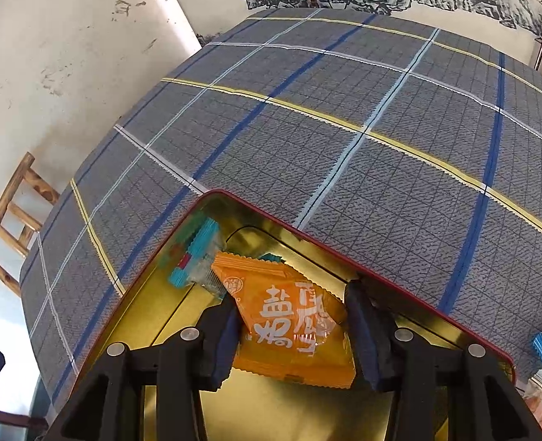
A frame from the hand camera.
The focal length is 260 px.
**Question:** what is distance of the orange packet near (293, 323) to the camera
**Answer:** ~9.9 centimeters.

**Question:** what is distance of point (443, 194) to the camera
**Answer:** ~14.4 centimeters.

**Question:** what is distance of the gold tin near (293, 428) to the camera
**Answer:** ~11.2 centimeters.

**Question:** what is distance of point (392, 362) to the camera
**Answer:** ~6.5 centimeters.

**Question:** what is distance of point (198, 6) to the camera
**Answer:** ~57.7 centimeters.

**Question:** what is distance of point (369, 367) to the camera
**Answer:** ~7.1 centimeters.

